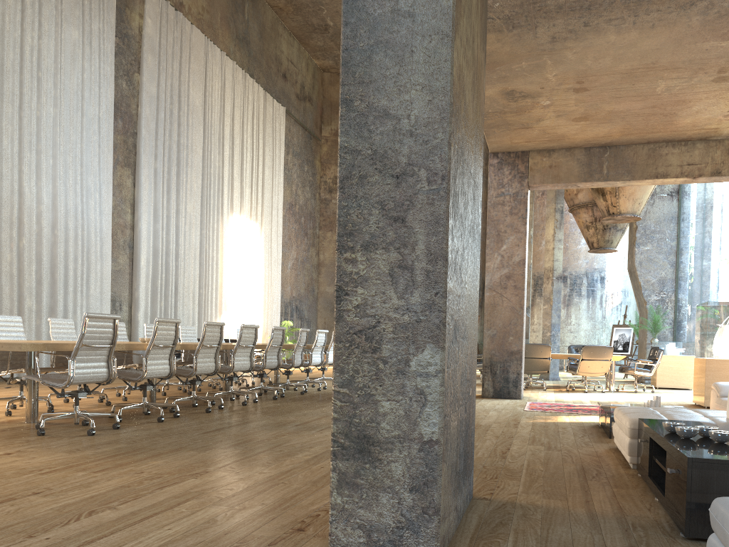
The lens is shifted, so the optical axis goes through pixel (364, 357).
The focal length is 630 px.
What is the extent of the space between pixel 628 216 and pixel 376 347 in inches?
498

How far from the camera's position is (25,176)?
10.8m

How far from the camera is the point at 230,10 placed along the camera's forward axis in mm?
17774

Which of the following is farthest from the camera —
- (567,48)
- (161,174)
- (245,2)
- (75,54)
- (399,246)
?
(245,2)

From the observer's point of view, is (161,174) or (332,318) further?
(332,318)

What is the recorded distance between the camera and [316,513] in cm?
303

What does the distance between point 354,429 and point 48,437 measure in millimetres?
3624

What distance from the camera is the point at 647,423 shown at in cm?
394

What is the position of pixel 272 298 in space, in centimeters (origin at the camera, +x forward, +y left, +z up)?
(2070, 305, 199)

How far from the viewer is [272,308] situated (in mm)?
20728

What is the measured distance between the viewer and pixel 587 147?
941cm

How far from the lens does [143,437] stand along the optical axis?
517 cm

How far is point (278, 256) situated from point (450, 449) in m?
19.1

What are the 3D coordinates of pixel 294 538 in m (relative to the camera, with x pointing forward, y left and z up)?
(2.65, 0.30, -0.76)

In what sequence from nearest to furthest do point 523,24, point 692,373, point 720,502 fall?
point 720,502 → point 523,24 → point 692,373

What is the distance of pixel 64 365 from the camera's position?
7361 millimetres

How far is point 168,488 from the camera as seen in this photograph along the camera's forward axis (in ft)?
11.3

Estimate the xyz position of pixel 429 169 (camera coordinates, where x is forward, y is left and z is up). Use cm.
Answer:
(236, -25, 71)

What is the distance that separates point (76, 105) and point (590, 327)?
57.0 ft

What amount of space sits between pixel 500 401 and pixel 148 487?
22.1 feet

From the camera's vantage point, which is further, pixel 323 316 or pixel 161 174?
pixel 323 316

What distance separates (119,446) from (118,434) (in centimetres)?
66

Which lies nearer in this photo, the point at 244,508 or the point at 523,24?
the point at 244,508
